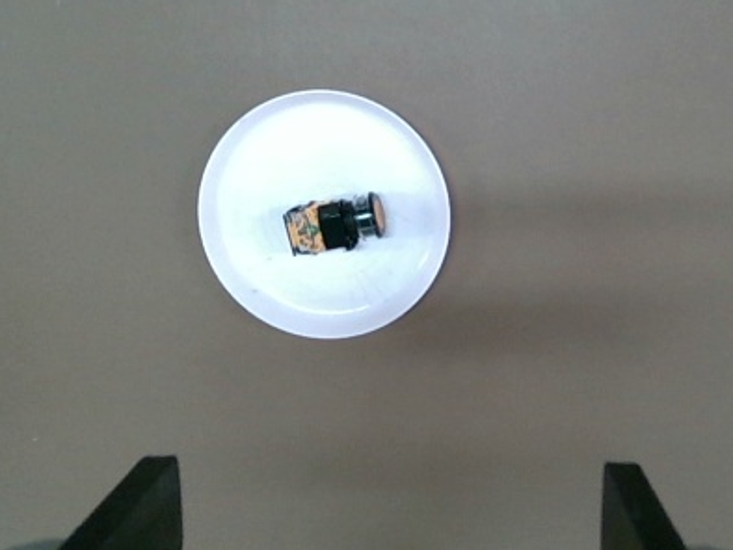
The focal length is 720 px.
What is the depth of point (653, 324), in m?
0.550
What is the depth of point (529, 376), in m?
0.561
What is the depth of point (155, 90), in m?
0.530
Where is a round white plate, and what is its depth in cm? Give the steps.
Location: (306, 145)
Opposite edges: (199, 214), (449, 214)
Span in pixels = 449 - 199 = 250 px
Actual span ≈ 18.4 cm
Depth = focal length × actual span / span in pixels = 720 × 18.4 / 250 = 53.0 cm
